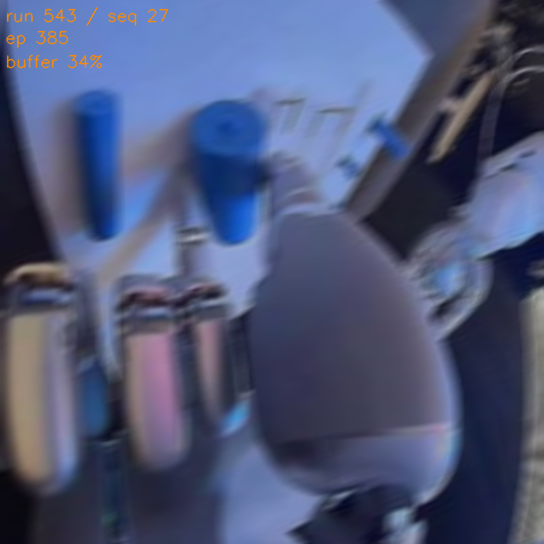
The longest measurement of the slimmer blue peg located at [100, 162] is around 48 millimeters.
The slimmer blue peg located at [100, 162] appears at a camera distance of 75 millimeters.
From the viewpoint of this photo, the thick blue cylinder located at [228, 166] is 103 millimeters away.
